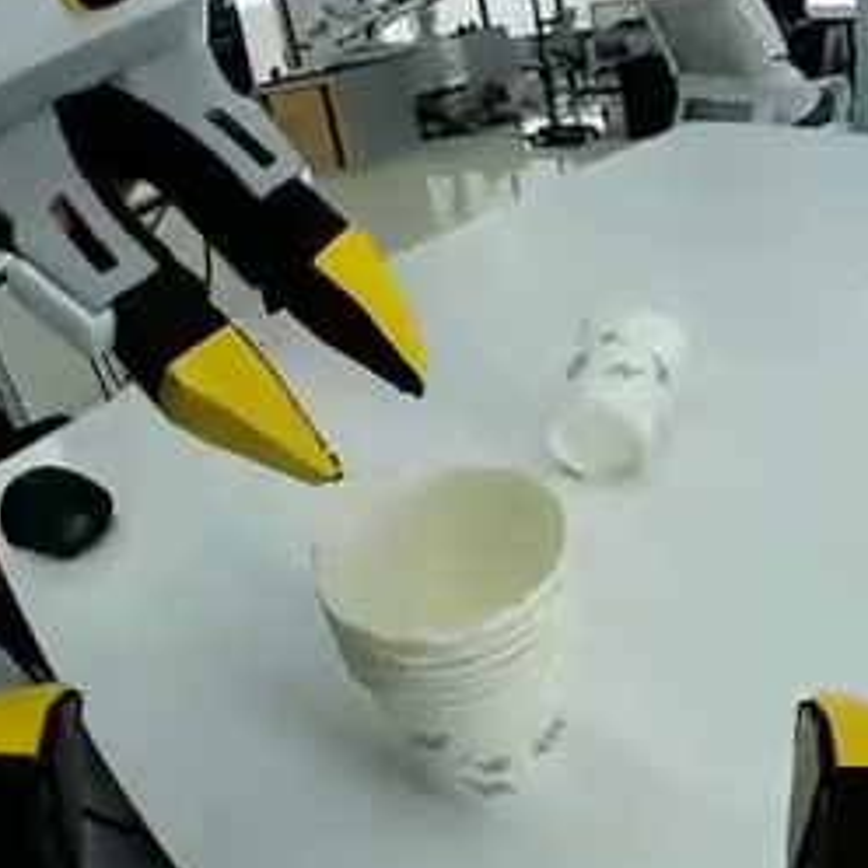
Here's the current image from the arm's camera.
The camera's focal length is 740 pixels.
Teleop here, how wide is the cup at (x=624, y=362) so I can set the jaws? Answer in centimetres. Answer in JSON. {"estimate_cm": 5.5}
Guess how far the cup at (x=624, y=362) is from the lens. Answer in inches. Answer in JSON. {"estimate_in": 14.9}
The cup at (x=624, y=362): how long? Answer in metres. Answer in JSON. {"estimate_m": 0.095}
